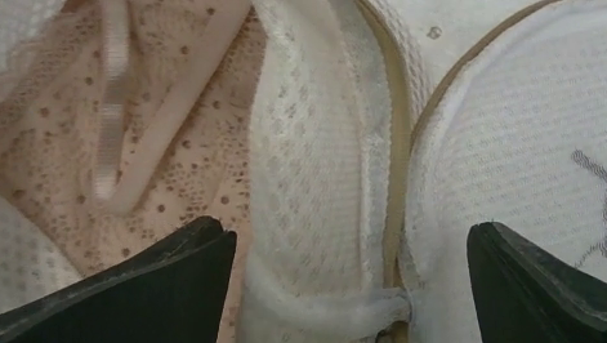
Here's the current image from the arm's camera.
1. What is the distance between the camera and the lacy bra near <139, 98>?
a: 27 centimeters
b: 19 centimeters
b: 19 centimeters
2. What is the depth value of the surface at <201, 44>?
a: 38 centimeters
b: 19 centimeters
b: 19 centimeters
3. Of the surface at <464, 49> and the surface at <520, 302>, which lies nearer to the camera?
a: the surface at <464, 49>
b: the surface at <520, 302>
b: the surface at <520, 302>
4. What is the distance between the camera and the surface at <366, 1>?
a: 20 centimeters
b: 13 centimeters
c: 5 centimeters
d: 8 centimeters
b: 13 centimeters
5. Which is the more distant of the surface at <50, 7> and the surface at <155, 321>?
a: the surface at <155, 321>
b: the surface at <50, 7>
b: the surface at <50, 7>
6. At what distance from the camera does the surface at <129, 18> appear?
a: 26 centimeters
b: 18 centimeters
c: 13 centimeters
b: 18 centimeters
7. Distance, the surface at <464, 49> to the lacy bra near <139, 98>?
a: 12 centimeters
b: 29 centimeters
c: 19 centimeters
a: 12 centimeters
